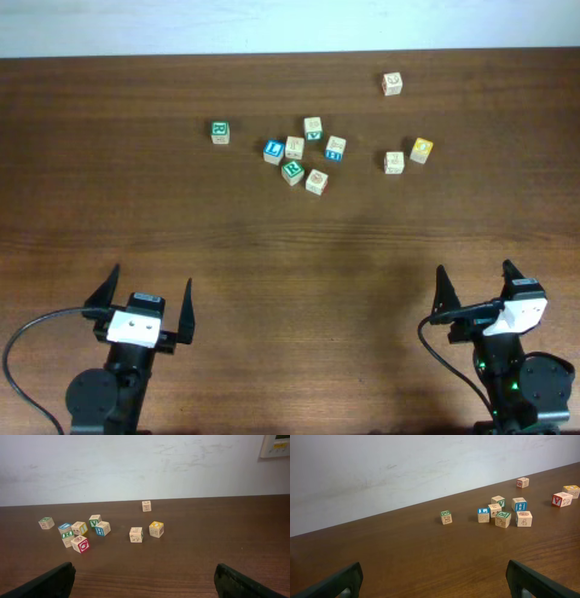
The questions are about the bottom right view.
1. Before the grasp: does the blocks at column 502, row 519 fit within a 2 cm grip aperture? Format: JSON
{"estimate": false}
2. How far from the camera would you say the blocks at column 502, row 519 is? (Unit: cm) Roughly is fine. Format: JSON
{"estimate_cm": 37}
